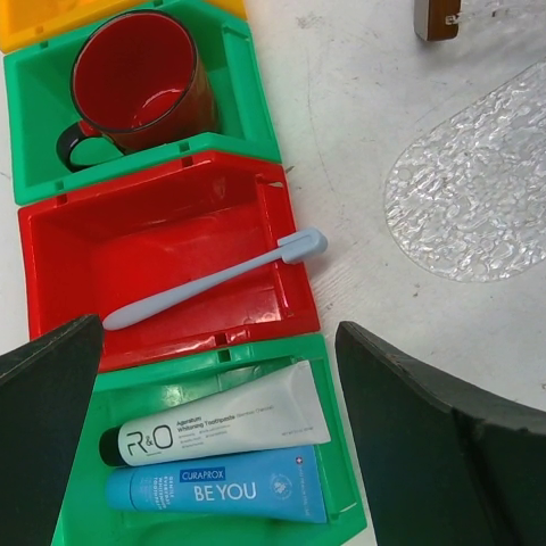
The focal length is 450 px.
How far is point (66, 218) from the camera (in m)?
0.312
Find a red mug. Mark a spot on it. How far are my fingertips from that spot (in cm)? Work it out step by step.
Where the fingertips would meet: pixel (216, 329), depth ~ 14.9 cm
Red mug: pixel (141, 93), depth ~ 35.5 cm
Forward = object depth - fingertip depth = 35.5 - 14.9 = 20.6 cm
Right of the fingertips ~ -6.7 cm
Down from the fingertips ~ -16.4 cm
Straight-line distance = sqrt(forward**2 + right**2 + down**2) = sqrt(20.6**2 + (-6.7)**2 + (-16.4)**2) = 27.2 cm
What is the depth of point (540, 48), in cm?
31.8
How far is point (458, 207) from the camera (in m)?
0.314
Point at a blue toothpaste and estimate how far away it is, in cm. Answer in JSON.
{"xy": [275, 482], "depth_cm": 27.0}
